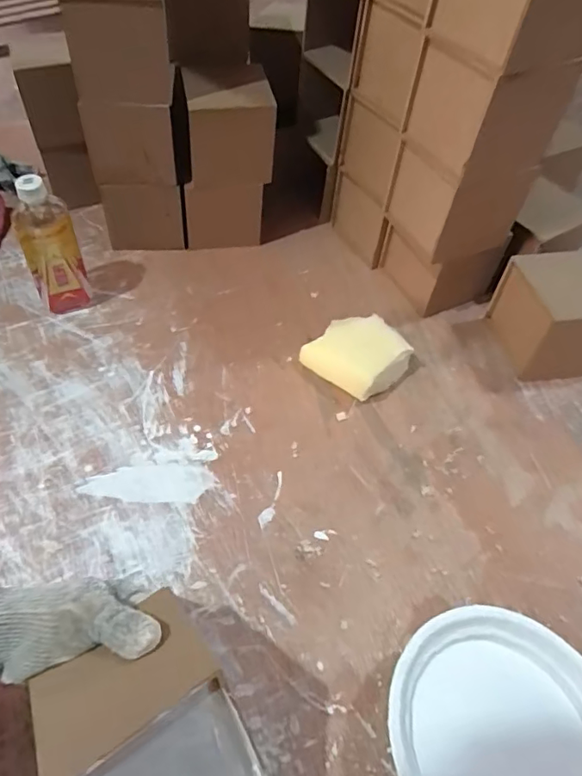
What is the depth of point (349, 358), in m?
0.626
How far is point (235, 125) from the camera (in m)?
0.662
